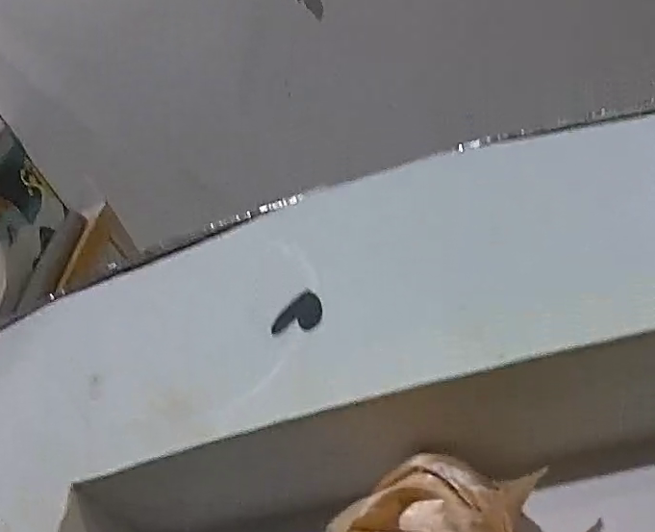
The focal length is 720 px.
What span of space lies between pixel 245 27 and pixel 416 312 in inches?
31.58

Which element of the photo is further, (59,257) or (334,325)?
(59,257)

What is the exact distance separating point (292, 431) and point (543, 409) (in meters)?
0.080

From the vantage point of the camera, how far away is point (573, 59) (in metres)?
0.940

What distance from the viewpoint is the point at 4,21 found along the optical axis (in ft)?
3.336

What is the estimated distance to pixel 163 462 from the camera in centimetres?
24.3

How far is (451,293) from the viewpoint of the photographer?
30.3 cm

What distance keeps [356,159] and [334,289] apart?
0.792 metres

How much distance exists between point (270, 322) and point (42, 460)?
0.157 m

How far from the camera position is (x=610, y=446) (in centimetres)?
20.6

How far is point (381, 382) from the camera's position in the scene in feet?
0.938

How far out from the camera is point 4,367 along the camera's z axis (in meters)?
0.479

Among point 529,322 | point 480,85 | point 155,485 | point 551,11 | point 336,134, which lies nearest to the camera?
point 155,485

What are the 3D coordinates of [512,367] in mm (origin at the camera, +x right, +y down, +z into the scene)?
(52, 28, 196)

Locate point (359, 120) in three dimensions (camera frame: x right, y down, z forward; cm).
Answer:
(4.0, -21.9, 106.8)

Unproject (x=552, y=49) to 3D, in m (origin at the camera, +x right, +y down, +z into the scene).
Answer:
(0.291, -0.313, 0.938)

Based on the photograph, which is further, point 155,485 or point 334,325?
point 334,325

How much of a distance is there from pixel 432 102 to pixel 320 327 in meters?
0.762

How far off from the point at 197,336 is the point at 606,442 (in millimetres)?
229

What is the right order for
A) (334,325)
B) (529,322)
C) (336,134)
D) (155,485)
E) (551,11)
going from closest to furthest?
(155,485), (529,322), (334,325), (551,11), (336,134)

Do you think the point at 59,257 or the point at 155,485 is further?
the point at 59,257

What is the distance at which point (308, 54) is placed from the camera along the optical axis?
3.325ft

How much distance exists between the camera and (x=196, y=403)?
33.6 centimetres
